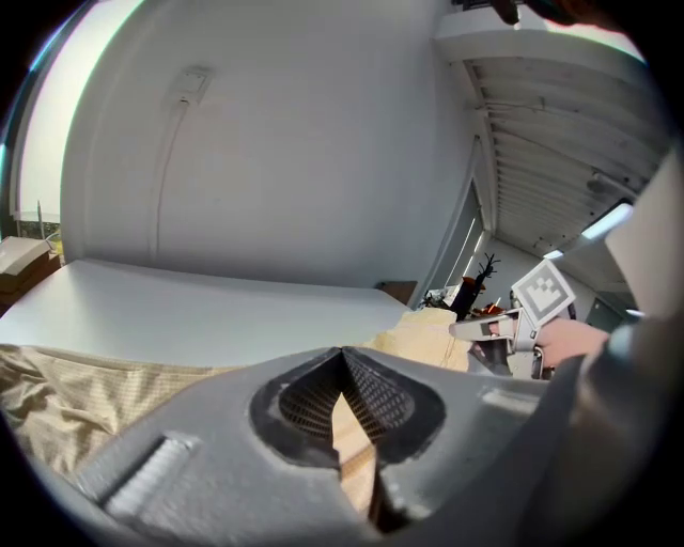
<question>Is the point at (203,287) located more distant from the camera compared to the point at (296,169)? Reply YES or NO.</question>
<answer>NO</answer>
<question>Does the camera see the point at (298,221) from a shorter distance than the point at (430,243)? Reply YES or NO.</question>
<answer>YES</answer>
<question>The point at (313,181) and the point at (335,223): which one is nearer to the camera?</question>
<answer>the point at (313,181)</answer>
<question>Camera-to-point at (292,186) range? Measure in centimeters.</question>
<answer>48.6 cm</answer>
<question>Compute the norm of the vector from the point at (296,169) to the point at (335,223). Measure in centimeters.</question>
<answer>25.7 cm</answer>
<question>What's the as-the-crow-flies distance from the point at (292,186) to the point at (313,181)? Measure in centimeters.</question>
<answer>8.0 cm</answer>
